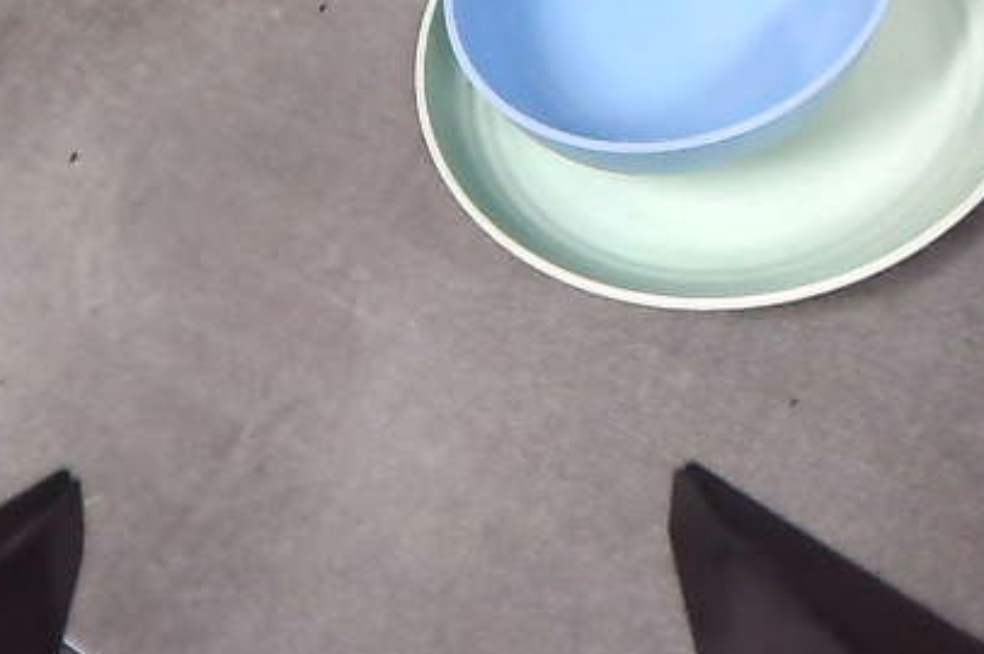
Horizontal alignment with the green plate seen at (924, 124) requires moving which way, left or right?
right
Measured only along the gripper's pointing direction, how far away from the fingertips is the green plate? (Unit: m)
That'd be 0.231 m.
